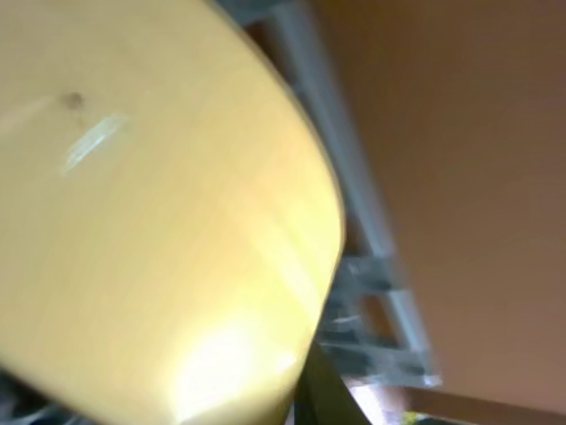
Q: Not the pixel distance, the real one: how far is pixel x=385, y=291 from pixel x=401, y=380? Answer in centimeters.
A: Roughly 9.5cm.
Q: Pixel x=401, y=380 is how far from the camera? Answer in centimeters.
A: I'd say 35.0cm.
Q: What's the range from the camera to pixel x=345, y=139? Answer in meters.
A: Roughly 0.251m from the viewpoint.
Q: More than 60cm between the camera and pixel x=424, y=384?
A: nope
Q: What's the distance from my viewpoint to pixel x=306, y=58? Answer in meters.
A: Depth: 0.231m.
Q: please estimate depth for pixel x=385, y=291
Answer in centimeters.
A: Estimated at 30.4cm.
